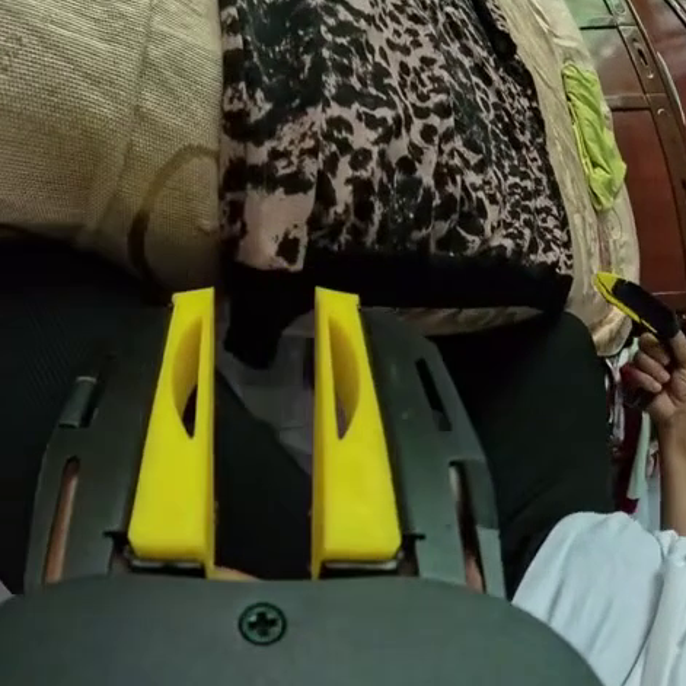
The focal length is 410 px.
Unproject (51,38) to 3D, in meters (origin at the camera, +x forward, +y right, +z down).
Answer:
(0.109, -0.114, -0.124)

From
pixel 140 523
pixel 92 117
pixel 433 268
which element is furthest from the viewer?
pixel 433 268

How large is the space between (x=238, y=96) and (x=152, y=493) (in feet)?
0.615

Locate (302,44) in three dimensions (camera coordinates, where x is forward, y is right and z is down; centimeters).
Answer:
(19.5, -1.7, -16.8)

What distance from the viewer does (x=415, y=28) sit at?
30.9cm

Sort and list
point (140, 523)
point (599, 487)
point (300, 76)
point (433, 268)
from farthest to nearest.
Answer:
point (599, 487), point (433, 268), point (300, 76), point (140, 523)

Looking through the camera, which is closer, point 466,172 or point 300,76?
point 300,76

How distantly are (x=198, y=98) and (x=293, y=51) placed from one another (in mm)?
69

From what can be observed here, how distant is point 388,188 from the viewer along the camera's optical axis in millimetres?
265

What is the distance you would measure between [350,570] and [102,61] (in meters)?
0.200

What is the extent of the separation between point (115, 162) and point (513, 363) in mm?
599

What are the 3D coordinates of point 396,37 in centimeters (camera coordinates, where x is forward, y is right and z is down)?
(29.8, 5.8, -26.1)

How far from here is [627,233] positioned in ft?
3.595

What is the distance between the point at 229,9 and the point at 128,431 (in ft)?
0.710

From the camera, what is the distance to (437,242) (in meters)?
0.321

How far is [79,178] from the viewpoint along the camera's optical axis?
15.0 cm

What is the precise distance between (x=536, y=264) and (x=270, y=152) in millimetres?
406

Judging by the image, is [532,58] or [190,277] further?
[532,58]

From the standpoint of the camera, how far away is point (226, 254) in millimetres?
222

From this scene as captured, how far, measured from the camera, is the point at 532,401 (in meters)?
0.574

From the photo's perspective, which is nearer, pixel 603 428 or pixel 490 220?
pixel 490 220

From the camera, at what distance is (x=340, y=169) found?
9.16 inches

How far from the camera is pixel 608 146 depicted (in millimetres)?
1044
